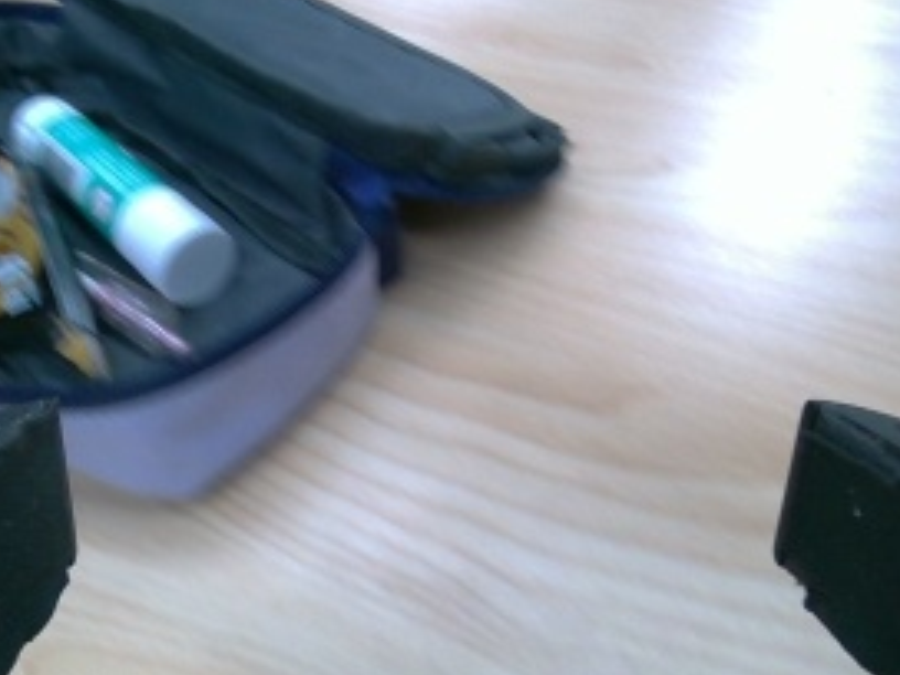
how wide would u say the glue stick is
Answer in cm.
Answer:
2.3 cm
